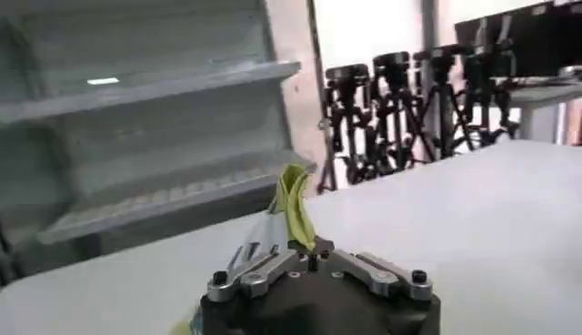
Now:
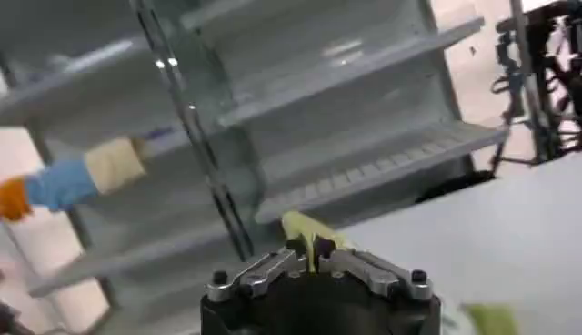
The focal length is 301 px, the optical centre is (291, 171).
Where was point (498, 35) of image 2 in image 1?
[327, 80]
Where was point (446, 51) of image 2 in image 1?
[282, 85]
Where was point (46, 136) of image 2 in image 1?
out of view
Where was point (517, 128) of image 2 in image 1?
[338, 162]
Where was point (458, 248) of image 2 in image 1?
[182, 285]
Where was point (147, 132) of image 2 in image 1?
out of view
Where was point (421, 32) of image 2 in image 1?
[261, 62]
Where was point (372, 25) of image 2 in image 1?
[218, 45]
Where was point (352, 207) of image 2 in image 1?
[183, 225]
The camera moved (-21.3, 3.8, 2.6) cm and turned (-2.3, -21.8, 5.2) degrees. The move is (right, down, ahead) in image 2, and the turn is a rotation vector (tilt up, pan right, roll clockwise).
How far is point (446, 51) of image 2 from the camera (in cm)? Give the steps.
Same point in image 1: (282, 85)
Lens distortion: small
Without the rotation = (282, 85) rotated by (2.3, 21.8, -5.2) degrees = (392, 62)
Disparity in x = 392 − 446 = -54 px
Pixels from centre = 392 − 291 = 101 px
Depth = (focal length × move right − pixels from centre × move ahead) / disparity = (301 × (-21.3) − 101 × 2.6) / (-54) = (-6411.3 − 262.6) / (-54) = -6673.9 / (-54) = 123.6 cm
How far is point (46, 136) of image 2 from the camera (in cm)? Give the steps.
Same point in image 1: out of view, so can't triangulate
Estimated depth ≈ 140.9 cm
